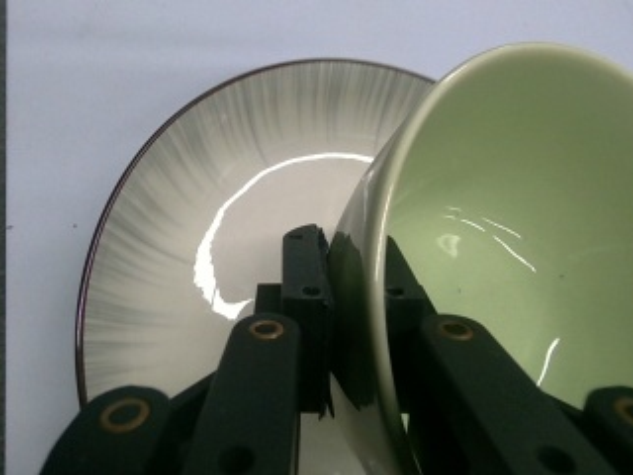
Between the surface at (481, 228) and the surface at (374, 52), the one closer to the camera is the surface at (481, 228).
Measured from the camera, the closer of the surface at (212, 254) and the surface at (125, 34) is the surface at (212, 254).
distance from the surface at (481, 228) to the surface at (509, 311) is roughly 29 mm
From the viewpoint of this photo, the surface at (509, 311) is 145 mm away.
